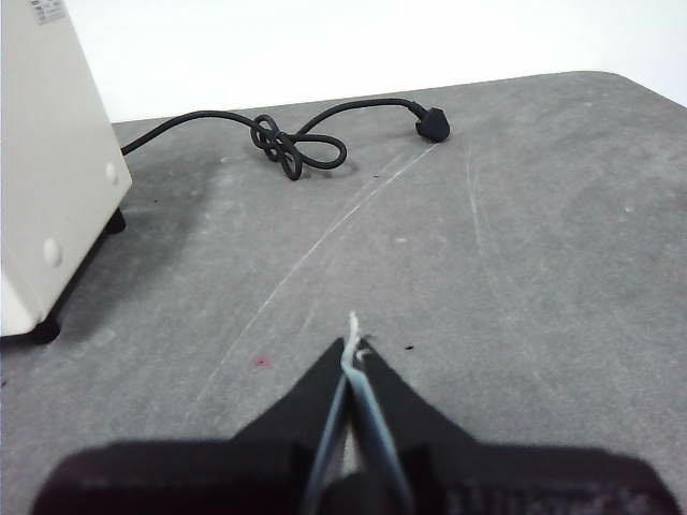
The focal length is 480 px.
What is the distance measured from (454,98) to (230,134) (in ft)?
1.024

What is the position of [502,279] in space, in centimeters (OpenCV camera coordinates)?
(10.5, 1.6, 33.8)

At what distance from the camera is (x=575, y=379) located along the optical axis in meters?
0.262

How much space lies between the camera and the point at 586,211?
400 mm

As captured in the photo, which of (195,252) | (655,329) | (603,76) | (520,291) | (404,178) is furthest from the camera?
(603,76)

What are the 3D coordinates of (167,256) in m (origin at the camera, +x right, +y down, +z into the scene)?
(-0.152, 0.001, 0.401)

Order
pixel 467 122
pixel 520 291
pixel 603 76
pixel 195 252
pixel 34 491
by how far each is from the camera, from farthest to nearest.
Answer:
pixel 603 76 > pixel 467 122 > pixel 195 252 > pixel 520 291 > pixel 34 491

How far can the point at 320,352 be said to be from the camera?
295 millimetres

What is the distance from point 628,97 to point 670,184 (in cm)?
24.6

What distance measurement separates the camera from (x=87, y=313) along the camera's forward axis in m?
0.347

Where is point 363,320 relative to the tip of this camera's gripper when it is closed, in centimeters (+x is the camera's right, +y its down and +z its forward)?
(0.7, 1.6, 18.2)

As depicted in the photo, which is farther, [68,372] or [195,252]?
[195,252]

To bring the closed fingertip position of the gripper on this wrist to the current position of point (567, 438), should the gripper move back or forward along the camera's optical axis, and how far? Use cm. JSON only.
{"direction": "forward", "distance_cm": 10.0}

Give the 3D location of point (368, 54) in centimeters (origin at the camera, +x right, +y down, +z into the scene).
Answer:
(2.4, -28.8, 69.1)

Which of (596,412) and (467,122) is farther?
(467,122)

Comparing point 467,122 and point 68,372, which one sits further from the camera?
point 467,122

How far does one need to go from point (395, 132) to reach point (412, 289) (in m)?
0.307

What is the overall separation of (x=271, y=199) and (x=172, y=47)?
34.4cm

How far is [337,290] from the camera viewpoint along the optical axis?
1.130ft

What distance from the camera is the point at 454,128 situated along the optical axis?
1.923 ft

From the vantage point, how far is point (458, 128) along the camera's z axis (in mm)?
585

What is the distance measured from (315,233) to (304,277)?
0.207 ft

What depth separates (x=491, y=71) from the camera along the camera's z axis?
2.348ft

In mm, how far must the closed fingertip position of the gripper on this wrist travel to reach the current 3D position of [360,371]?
28

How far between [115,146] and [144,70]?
322mm

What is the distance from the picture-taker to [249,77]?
0.698m

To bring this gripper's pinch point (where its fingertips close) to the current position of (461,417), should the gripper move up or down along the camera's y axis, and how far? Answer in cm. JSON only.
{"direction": "down", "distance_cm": 5.7}
